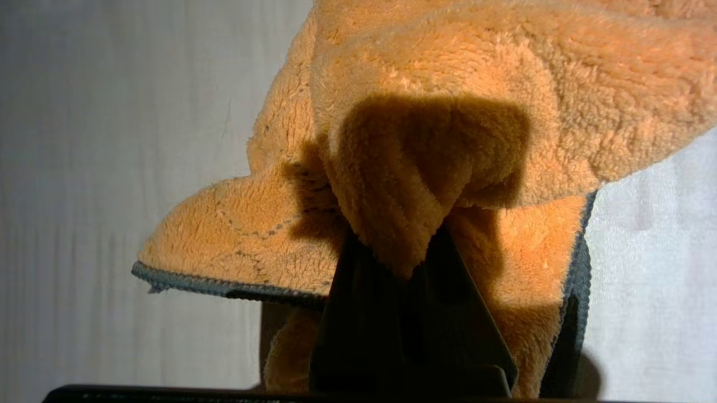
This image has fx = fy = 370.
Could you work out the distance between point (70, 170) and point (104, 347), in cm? 9.0
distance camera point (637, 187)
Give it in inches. 5.4
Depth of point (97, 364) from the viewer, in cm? 18.2
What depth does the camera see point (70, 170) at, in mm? 179
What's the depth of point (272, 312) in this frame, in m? 0.162
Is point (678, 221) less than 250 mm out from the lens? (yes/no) yes
